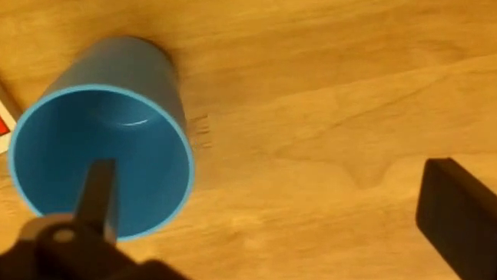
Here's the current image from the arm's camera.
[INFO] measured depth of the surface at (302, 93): 31.5 cm.
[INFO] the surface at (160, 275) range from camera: 9.4 cm.
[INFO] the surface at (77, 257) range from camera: 10.4 cm.
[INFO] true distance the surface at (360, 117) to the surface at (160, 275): 24.7 cm.
